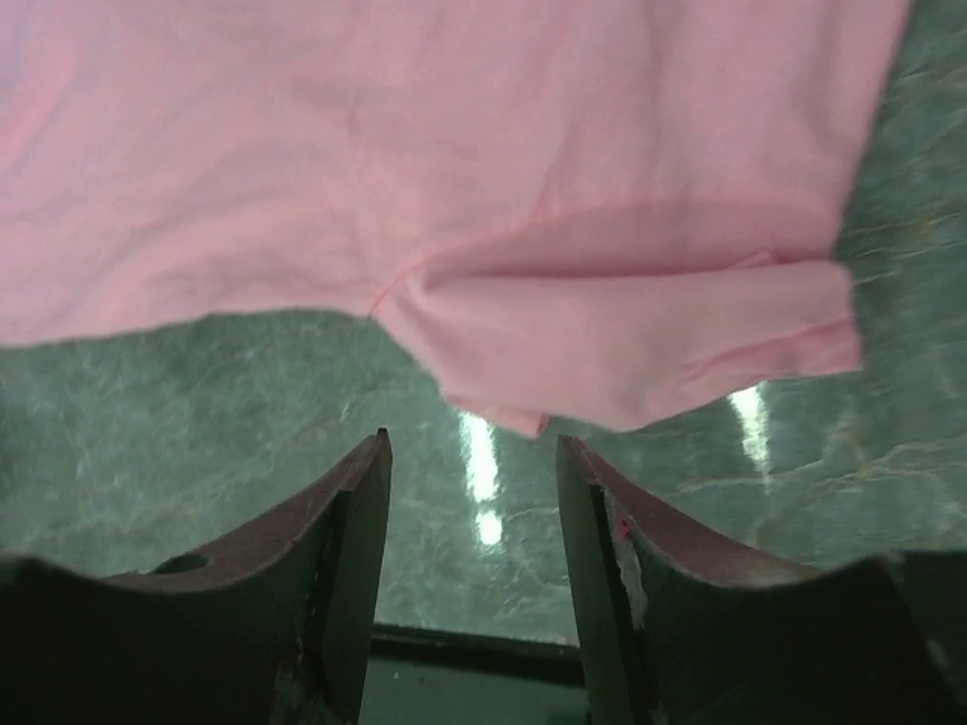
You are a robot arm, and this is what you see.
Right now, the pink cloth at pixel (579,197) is 14.5 cm from the gripper tips.
